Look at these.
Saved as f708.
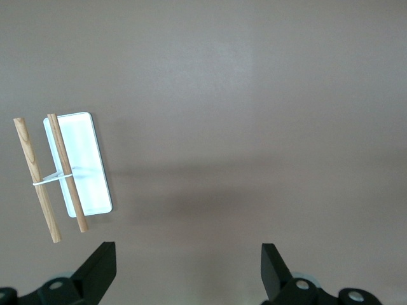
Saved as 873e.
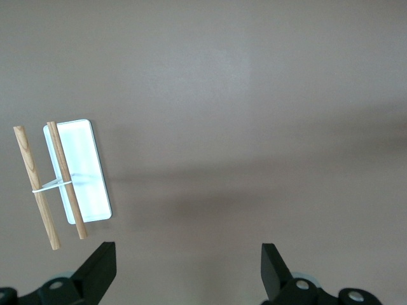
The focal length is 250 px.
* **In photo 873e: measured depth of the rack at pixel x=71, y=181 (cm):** 46.9
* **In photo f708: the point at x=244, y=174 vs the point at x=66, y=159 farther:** point at x=244, y=174
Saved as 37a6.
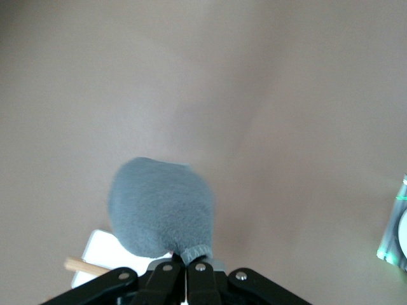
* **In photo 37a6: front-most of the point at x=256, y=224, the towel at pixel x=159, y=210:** towel at pixel x=159, y=210
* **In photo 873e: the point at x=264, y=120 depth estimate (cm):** 54.9
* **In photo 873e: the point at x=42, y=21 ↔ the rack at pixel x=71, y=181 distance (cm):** 33.9
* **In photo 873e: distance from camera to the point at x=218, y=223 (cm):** 59.4
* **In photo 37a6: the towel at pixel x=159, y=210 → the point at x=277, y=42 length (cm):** 49.4
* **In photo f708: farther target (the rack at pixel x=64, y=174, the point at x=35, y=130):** point at x=35, y=130
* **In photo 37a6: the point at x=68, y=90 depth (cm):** 44.3
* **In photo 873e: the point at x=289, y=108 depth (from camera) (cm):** 54.5
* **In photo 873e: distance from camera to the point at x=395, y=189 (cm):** 58.2
